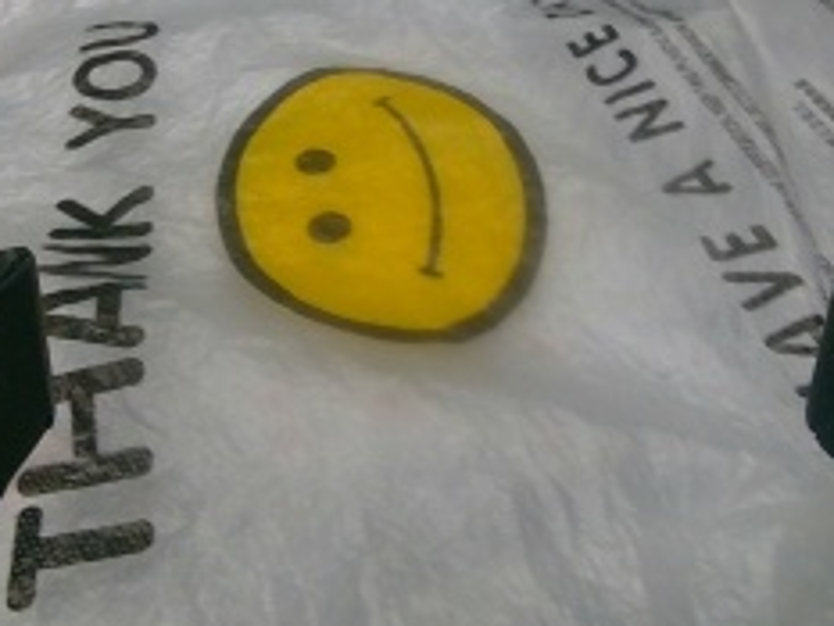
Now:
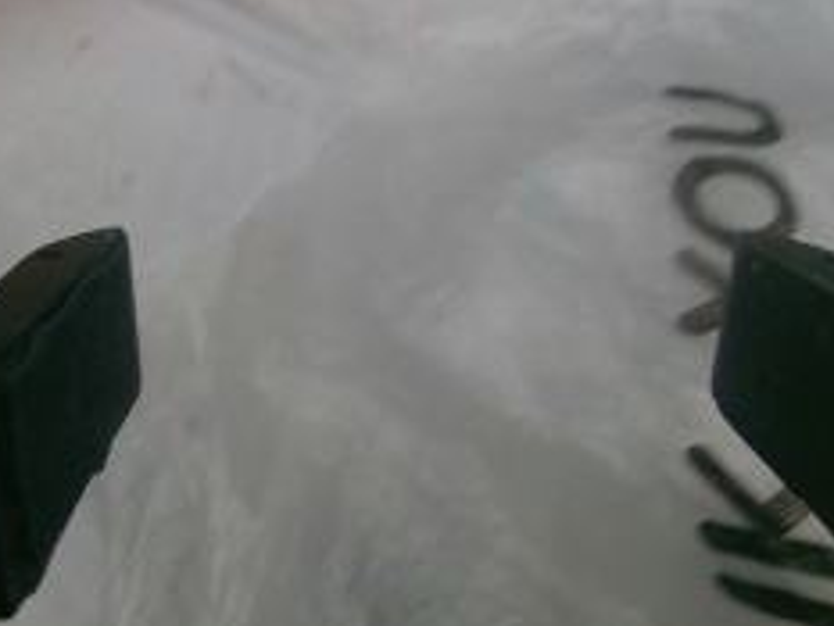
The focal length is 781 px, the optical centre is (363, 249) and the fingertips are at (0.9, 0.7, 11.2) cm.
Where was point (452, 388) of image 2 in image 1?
out of view
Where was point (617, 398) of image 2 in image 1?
[16, 188]
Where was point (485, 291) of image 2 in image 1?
out of view
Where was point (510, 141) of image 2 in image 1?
out of view
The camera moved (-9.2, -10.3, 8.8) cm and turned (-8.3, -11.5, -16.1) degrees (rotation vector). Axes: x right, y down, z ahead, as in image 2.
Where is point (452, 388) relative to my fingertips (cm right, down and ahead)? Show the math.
Same point in image 1: out of view, so can't triangulate
Depth ≈ 15.5 cm
Right of the camera = (x − centre x) × depth / focal length = (452 − 363) × 15.5 / 781 = 1.8 cm
Down from the camera = (y − centre y) × depth / focal length = (388 − 249) × 15.5 / 781 = 2.8 cm
From the fingertips = (right, down, depth) − fingertips = (1.8, 2.8, 15.5) − (0.9, 0.7, 11.2) = (0.9, 2.1, 4.3) cm
Between the fingers? no
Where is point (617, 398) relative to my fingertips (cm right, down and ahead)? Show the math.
Same point in image 1: (16, 188)
Lens distortion: small
With the camera's turn undone = (16, 188) rotated by (8.3, 11.5, 16.1) degrees = (226, 10)
Disparity in x = 226 − 617 = -391 px
Pixels from centre = 226 − 363 = -137 px
Depth = (focal length × move right − pixels from centre × move ahead) / disparity = (781 × (-9.2) − (-137) × 8.8) / (-391) = (-7185.2 − (-1205.6)) / (-391) = -5979.6 / (-391) = 15.3 cm
Right of the camera = (x − centre x) × depth / focal length = (617 − 363) × 15.3 / 781 = 5.0 cm
Down from the camera = (y − centre y) × depth / focal length = (398 − 249) × 15.3 / 781 = 2.9 cm
From the fingertips = (right, down, depth) − fingertips = (5.0, 2.9, 15.3) − (0.9, 0.7, 11.2) = (4.1, 2.2, 4.1) cm
Between the fingers? no
